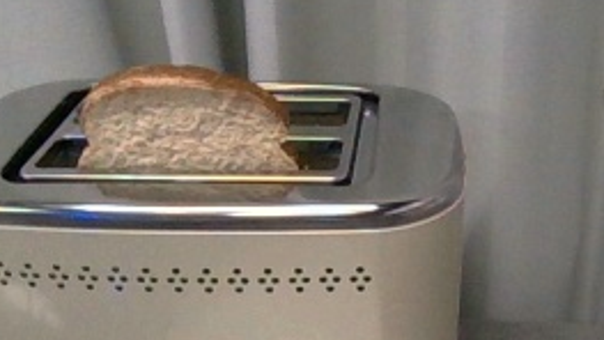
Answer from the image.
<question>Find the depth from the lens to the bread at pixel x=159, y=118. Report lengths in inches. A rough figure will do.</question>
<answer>The camera is 16 inches from the bread at pixel x=159, y=118.</answer>
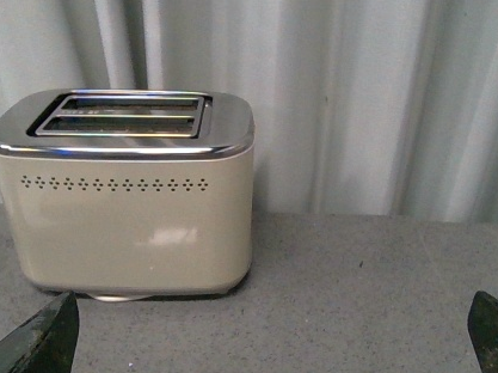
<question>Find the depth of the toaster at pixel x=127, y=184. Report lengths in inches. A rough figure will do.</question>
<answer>The camera is 17 inches from the toaster at pixel x=127, y=184.</answer>
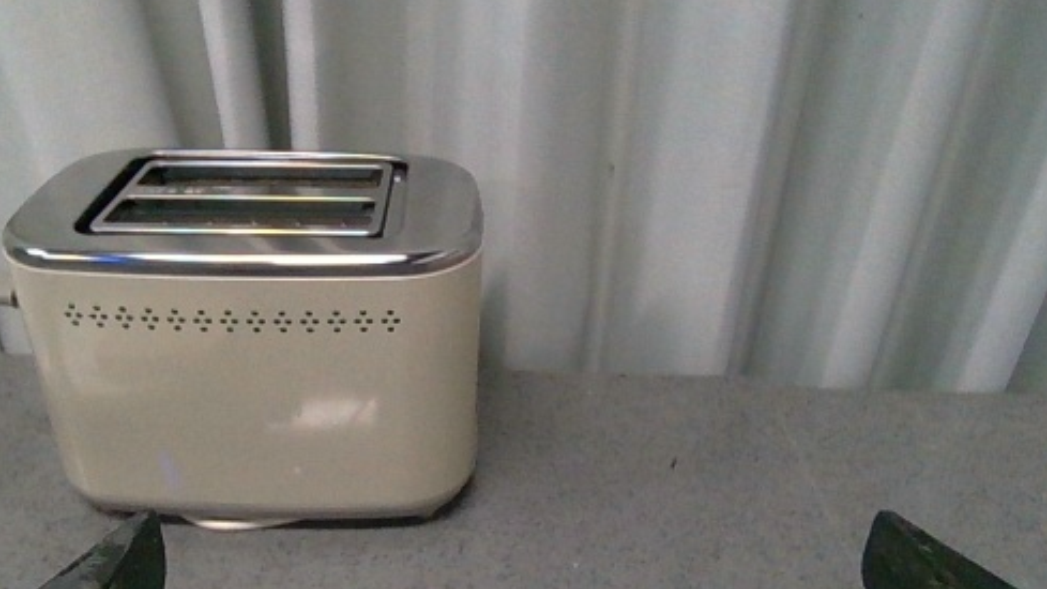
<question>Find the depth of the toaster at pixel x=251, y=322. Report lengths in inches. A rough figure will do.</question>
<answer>The camera is 17 inches from the toaster at pixel x=251, y=322.</answer>
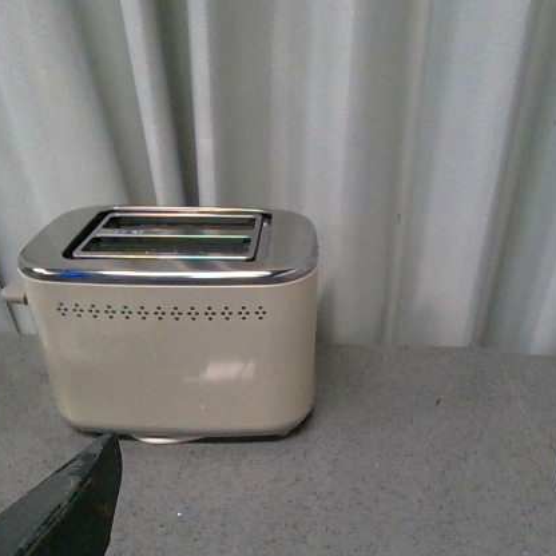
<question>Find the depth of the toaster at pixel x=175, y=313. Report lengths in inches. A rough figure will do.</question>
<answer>The camera is 17 inches from the toaster at pixel x=175, y=313.</answer>
